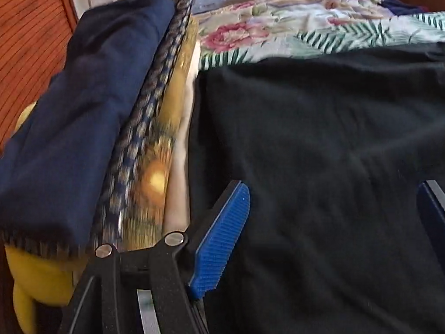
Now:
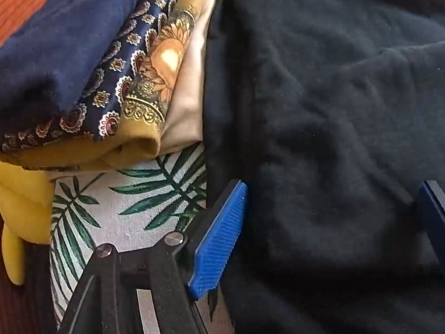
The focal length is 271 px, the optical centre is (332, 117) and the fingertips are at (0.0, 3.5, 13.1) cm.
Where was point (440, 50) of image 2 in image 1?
[401, 153]
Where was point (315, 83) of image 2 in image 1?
[285, 201]
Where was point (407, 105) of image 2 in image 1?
[366, 217]
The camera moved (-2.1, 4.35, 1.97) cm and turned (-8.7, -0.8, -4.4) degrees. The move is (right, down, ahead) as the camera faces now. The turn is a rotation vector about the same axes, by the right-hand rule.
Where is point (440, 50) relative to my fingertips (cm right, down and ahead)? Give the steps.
Match in image 1: (401, 153)
Lens distortion: too large to triangulate
Depth by eye ≈ 16.6 cm
Right of the camera ≈ 7.2 cm
Down from the camera ≈ -4.4 cm
From the fingertips = (right, down, depth) - fingertips = (7.2, -4.4, 16.6) - (0.0, 3.5, 13.1) = (7.2, -7.9, 3.5) cm
Is that point where the fingertips would close? no
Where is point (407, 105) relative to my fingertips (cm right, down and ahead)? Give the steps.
Match in image 1: (366, 217)
Lens distortion: too large to triangulate
Depth by eye ≈ 14.2 cm
Right of the camera ≈ 4.1 cm
Down from the camera ≈ -0.6 cm
From the fingertips = (right, down, depth) - fingertips = (4.1, -0.6, 14.2) - (0.0, 3.5, 13.1) = (4.1, -4.1, 1.1) cm
Is that point where the fingertips would close? no
